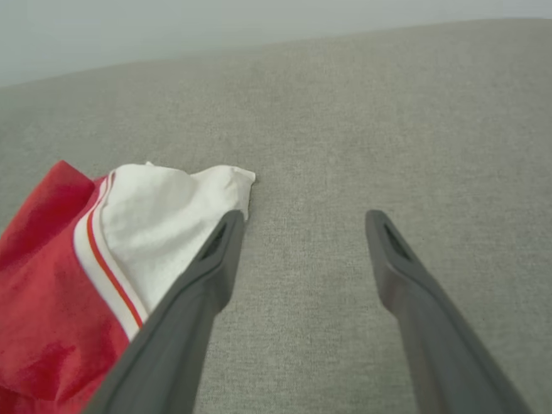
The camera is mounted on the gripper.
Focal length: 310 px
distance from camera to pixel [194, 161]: 28 cm
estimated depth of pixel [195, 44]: 58 cm
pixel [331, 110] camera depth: 28 cm
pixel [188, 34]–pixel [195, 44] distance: 2 cm
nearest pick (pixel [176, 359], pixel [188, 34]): pixel [176, 359]
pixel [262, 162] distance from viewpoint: 26 cm
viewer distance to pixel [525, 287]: 17 cm
